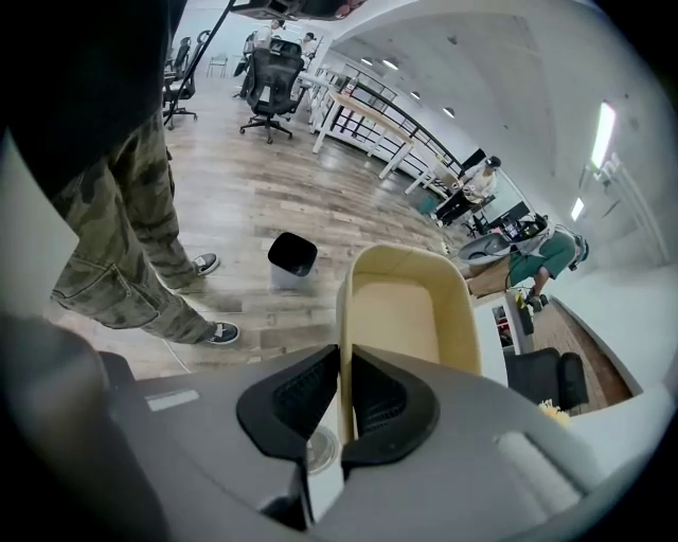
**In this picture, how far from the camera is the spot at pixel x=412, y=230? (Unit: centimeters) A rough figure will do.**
206 centimeters

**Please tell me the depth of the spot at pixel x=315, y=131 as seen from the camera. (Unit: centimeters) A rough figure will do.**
214 centimeters

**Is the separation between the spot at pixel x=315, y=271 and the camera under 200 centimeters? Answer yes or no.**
yes

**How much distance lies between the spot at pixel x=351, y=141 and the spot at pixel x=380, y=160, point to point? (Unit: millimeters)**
776 millimeters

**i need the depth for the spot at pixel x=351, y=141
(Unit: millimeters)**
2381 millimeters

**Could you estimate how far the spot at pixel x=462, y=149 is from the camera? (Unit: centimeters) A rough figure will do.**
423 centimeters

